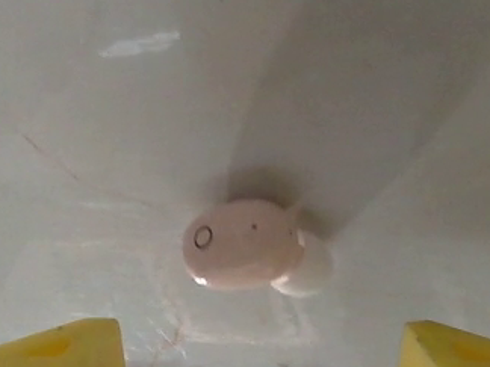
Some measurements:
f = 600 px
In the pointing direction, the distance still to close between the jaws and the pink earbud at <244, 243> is 1.4 cm.
